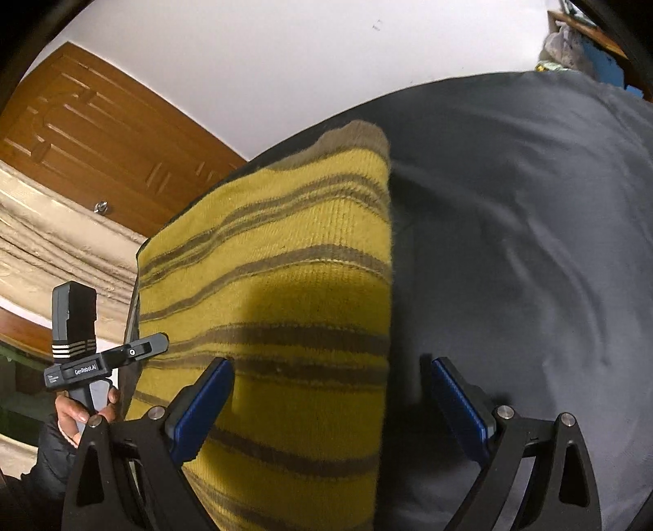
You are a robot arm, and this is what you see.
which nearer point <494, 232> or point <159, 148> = point <494, 232>
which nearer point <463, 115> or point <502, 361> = point <502, 361>
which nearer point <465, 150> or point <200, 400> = point <200, 400>
